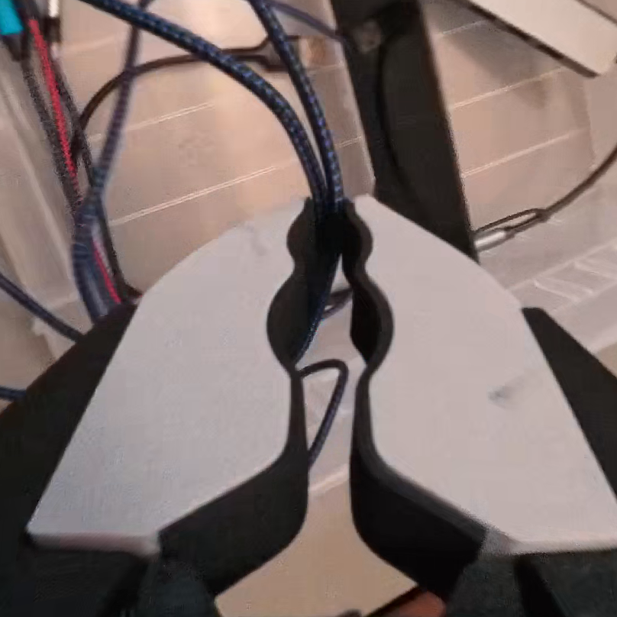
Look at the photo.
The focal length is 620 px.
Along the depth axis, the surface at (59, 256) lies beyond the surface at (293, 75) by 9.1 cm.
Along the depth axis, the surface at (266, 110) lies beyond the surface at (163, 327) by 17.0 cm.
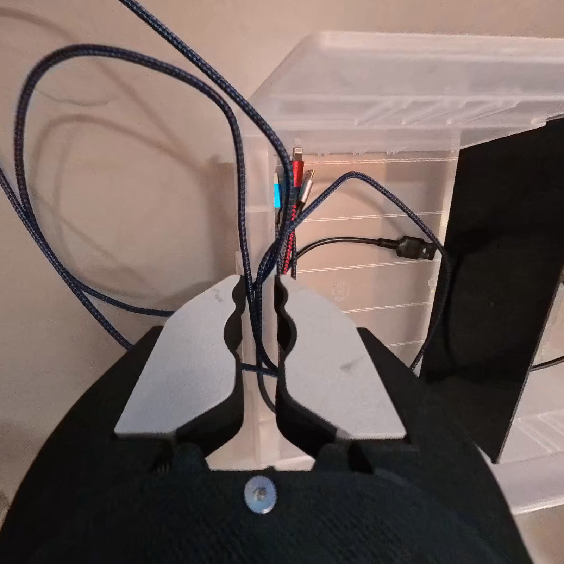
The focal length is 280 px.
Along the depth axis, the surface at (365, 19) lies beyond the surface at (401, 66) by 8.3 cm.
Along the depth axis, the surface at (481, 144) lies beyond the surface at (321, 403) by 11.6 cm.
